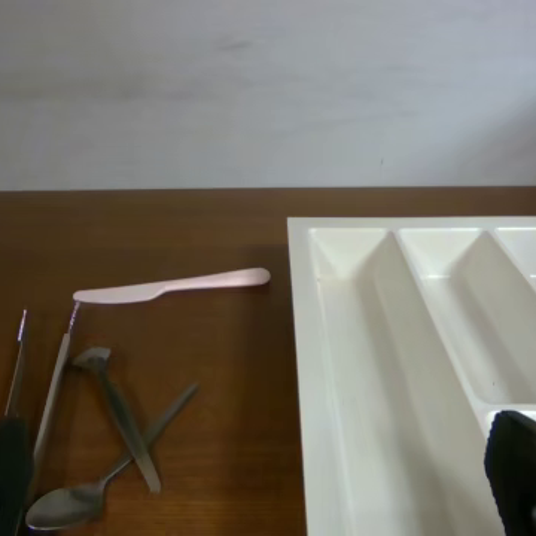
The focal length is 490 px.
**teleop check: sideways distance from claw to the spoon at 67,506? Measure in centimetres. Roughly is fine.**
left by 11 centimetres

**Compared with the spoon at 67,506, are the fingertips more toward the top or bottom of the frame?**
top

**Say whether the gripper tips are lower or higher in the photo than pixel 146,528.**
higher

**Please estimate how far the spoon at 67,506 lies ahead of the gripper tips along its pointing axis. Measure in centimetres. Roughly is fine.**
11 centimetres

